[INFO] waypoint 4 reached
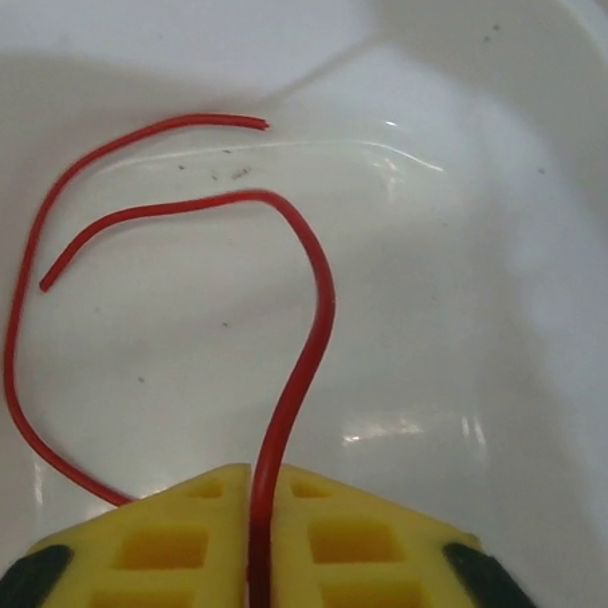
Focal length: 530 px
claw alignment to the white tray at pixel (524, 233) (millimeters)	right by 67, up by 28
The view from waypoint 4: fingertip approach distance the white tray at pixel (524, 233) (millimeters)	56
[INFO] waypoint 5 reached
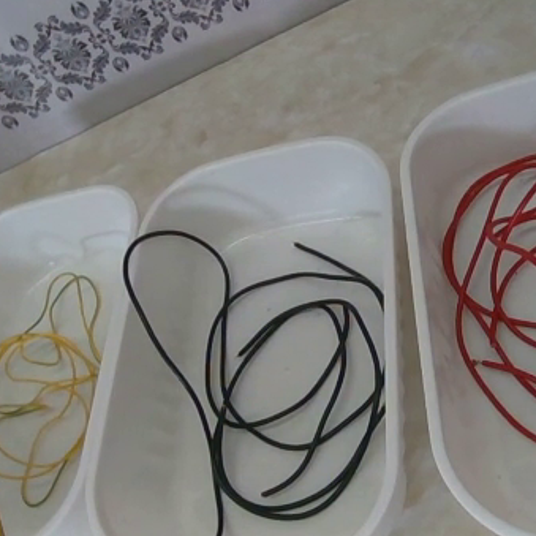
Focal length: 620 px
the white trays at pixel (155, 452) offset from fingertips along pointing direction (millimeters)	216
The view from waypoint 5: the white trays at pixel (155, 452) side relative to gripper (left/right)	left
